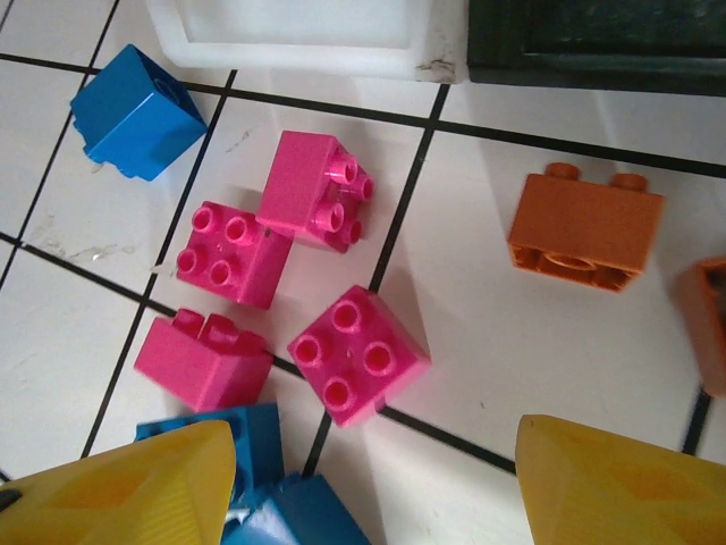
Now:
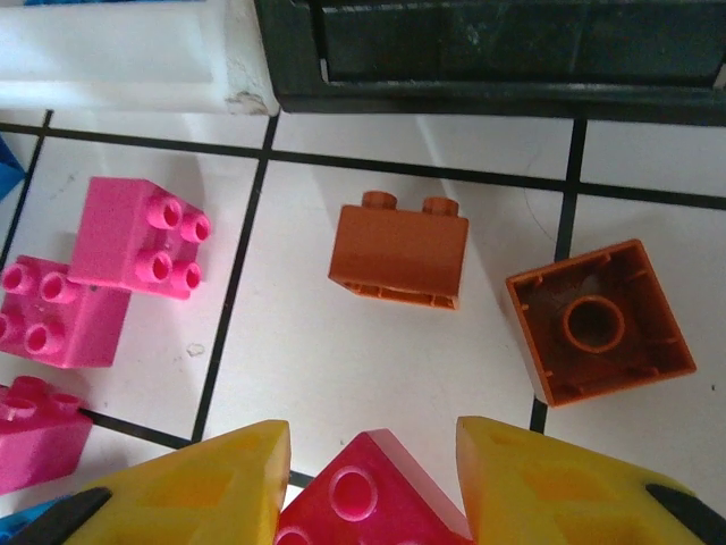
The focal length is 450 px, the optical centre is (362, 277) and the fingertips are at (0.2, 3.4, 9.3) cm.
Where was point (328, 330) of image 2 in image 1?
[479, 297]
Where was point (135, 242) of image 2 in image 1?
[319, 192]
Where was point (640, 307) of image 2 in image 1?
out of view
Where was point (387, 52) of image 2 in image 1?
[595, 25]
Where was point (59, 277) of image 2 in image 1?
[242, 221]
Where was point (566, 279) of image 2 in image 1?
out of view
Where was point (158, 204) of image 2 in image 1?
[340, 160]
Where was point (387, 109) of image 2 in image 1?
[578, 84]
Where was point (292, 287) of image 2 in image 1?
[447, 252]
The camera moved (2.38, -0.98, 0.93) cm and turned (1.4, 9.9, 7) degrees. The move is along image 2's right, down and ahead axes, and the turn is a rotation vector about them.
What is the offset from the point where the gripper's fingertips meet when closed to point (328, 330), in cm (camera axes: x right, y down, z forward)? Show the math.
Same point in image 1: (479, 297)
Lens distortion: small
Corrected for the turn = (479, 297) rotated by (-1.4, -9.9, -7) degrees = (401, 298)
Shift in x = 401 - 328 = 73 px
Pixels from centre = 401 - 362 = 39 px
Depth = (focal length · move right - pixels from centre · move ahead) / shift = (450 · 2.38 - 39 · 0.93) / 73 = (1071 - 36.27) / 73 = 1034.73 / 73 = 14.2 cm
Right of the camera = (x - centre x) · depth / focal length = (328 - 362) · 14.2 / 450 = -1.1 cm
Down from the camera = (y - centre y) · depth / focal length = (330 - 277) · 14.2 / 450 = 1.7 cm
Offset = (right, down, depth) - fingertips = (-1.1, 1.7, 14.2) - (0.2, 3.4, 9.3) = (-1.3, -1.7, 4.9) cm
Would closing now pinch that exact spot? no
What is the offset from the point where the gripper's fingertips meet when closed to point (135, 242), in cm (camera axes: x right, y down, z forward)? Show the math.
Same point in image 1: (319, 192)
Lens distortion: small
Corrected for the turn = (319, 192) rotated by (-1.4, -9.9, -7) degrees = (229, 212)
Shift in x = 229 - 135 = 94 px
Pixels from centre = 229 - 362 = -133 px
Depth = (focal length · move right - pixels from centre · move ahead) / shift = (450 · 2.38 - (-133) · 0.93) / 94 = (1071 - (-123.69)) / 94 = 1194.69 / 94 = 12.7 cm
Right of the camera = (x - centre x) · depth / focal length = (135 - 362) · 12.7 / 450 = -6.4 cm
Down from the camera = (y - centre y) · depth / focal length = (242 - 277) · 12.7 / 450 = -1.0 cm
Offset = (right, down, depth) - fingertips = (-6.4, -1.0, 12.7) - (0.2, 3.4, 9.3) = (-6.6, -4.4, 3.4) cm
Would closing now pinch that exact spot? no
